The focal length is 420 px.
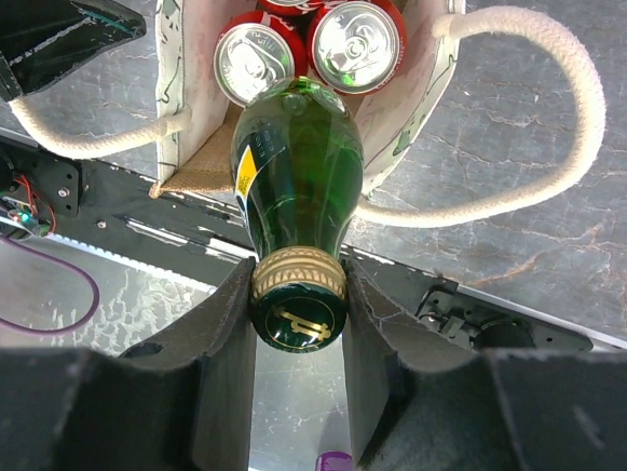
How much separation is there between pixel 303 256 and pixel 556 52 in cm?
12.4

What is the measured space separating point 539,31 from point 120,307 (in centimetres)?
54.7

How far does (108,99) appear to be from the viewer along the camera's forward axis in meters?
0.41

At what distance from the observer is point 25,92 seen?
21.3 cm

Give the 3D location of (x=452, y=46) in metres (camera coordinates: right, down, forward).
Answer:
(0.074, -0.101, 0.223)

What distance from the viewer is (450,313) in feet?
1.58

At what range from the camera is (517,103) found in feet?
1.22

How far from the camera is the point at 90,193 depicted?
46.9cm

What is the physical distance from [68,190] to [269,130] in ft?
1.25

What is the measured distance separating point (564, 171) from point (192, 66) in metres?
0.22

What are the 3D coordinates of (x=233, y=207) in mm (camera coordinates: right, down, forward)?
(-87, -30, 460)

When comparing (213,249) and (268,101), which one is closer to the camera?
(268,101)

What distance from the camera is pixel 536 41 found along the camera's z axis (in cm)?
16.2

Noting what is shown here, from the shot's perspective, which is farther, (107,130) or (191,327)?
(107,130)

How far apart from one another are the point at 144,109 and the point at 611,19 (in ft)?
1.37

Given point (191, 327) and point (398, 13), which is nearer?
point (191, 327)

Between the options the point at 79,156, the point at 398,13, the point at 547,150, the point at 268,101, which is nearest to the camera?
the point at 268,101

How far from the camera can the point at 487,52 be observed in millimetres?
354

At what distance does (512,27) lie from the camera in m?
0.17

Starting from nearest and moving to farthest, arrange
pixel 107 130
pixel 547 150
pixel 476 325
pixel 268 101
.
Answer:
pixel 268 101 < pixel 547 150 < pixel 107 130 < pixel 476 325

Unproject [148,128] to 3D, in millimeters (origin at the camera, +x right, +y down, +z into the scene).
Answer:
(-98, -64, 247)

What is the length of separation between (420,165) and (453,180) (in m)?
0.04

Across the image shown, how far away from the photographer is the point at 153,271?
513mm
